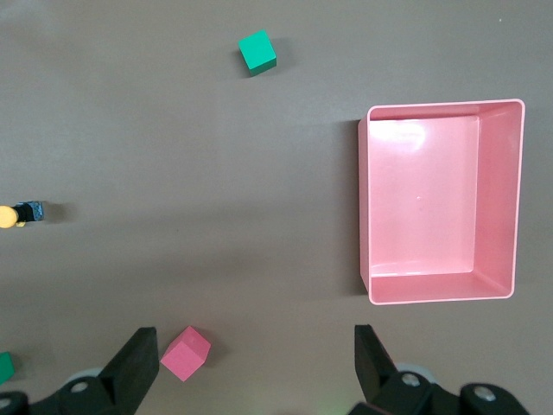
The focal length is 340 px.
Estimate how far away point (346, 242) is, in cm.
64.2
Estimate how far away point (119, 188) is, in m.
0.628
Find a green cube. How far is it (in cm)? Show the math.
Position in the image: (256, 47)
Edge pixels: (244, 58), (272, 46)
Apparent size = √((272 − 244)² + (58 − 46)²) = 30 px
Actual size ≈ 5.0 cm
Distance = focal length × actual size ÷ apparent size = 340 × 5.0 ÷ 30 = 56.7 cm
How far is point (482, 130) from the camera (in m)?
0.606
